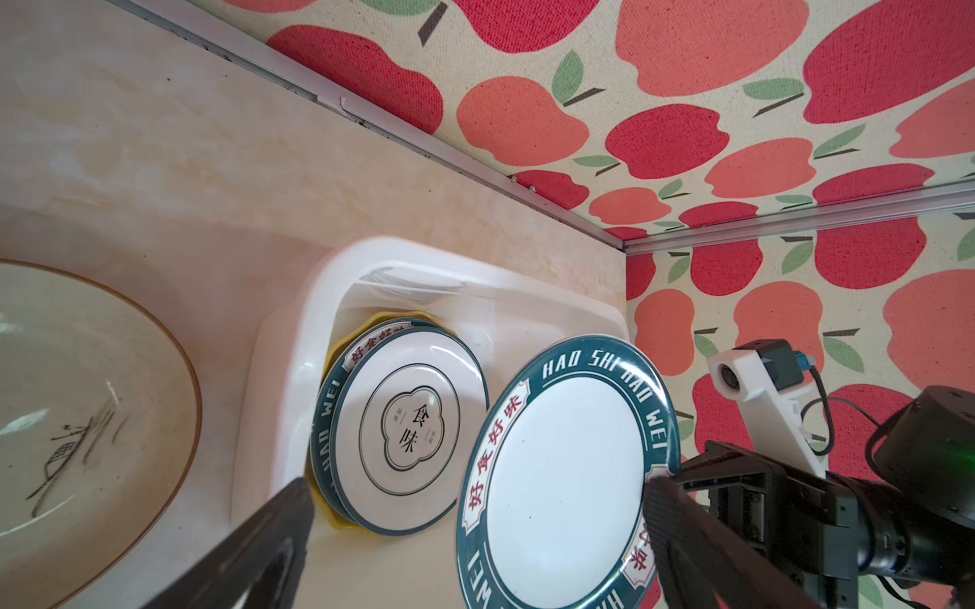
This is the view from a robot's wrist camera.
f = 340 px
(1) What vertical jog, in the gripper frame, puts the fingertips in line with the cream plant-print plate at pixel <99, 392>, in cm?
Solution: 5.5 cm down
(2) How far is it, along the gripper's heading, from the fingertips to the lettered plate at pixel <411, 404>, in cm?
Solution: roughly 18.2 cm
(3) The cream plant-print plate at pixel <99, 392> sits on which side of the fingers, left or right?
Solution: left
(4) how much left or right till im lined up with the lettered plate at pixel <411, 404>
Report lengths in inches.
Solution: 2.6 in left
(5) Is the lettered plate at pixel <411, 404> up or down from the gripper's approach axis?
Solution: down
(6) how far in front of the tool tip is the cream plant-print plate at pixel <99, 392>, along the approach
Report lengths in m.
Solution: roughly 0.101 m
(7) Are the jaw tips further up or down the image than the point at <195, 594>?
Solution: up
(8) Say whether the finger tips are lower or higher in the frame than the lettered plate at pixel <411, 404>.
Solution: lower
